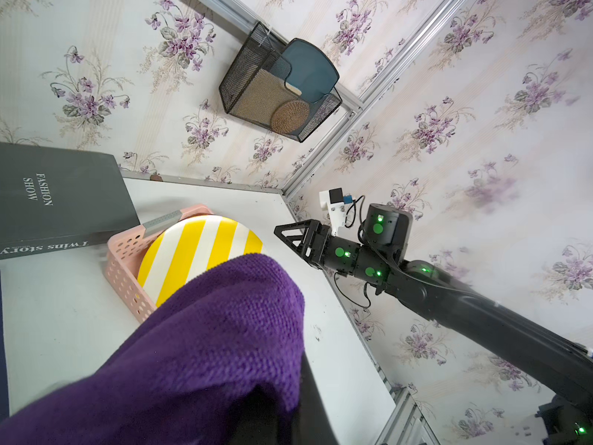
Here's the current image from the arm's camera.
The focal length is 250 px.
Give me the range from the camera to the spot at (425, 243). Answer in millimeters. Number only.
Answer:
749
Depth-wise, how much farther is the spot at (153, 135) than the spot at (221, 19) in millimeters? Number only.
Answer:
94
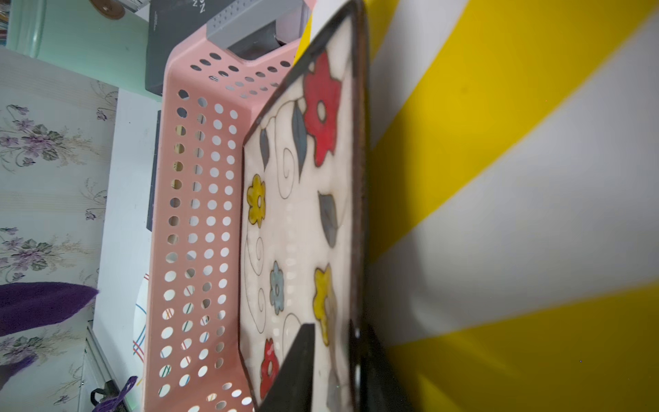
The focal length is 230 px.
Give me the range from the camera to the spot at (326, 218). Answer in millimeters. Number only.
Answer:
89
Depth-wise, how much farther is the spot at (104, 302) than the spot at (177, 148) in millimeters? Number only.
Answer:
347
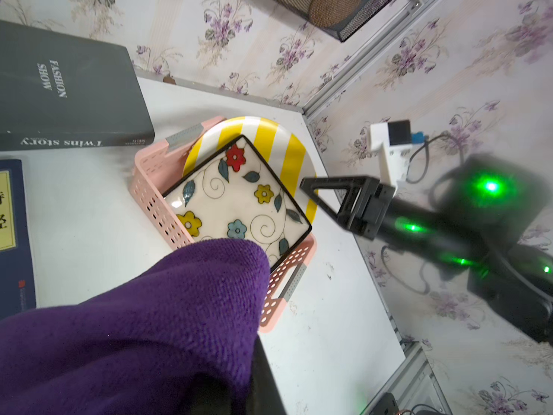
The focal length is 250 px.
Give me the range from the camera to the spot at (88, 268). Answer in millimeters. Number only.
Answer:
297
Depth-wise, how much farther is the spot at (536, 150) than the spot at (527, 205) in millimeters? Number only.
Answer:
326
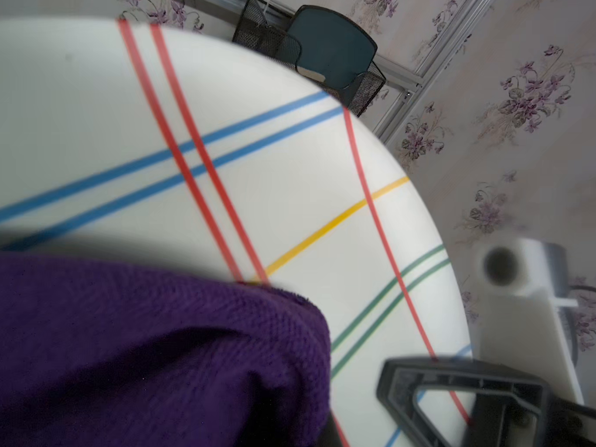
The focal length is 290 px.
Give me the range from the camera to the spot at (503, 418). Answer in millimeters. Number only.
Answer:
136
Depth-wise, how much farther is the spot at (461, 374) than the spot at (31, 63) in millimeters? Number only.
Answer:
61
